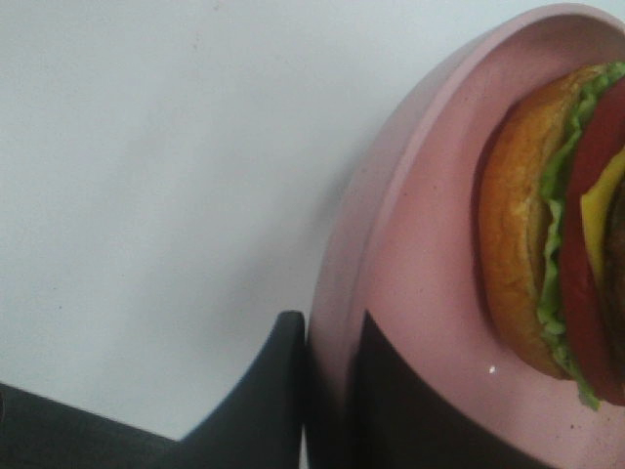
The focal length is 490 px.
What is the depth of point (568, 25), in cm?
13.7
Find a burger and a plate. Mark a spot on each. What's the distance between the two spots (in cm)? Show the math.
Burger: pixel (552, 188), depth: about 13.1 cm
Plate: pixel (400, 263), depth: about 13.5 cm
Difference across the image: about 4.4 cm
Depth difference = 13.5 - 13.1 = 0.4 cm
Total distance = sqrt(difference across the image^2 + depth difference^2) = sqrt(4.4^2 + 0.4^2) = 4.4 cm
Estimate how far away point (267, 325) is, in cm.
24.3
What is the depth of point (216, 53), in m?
0.237
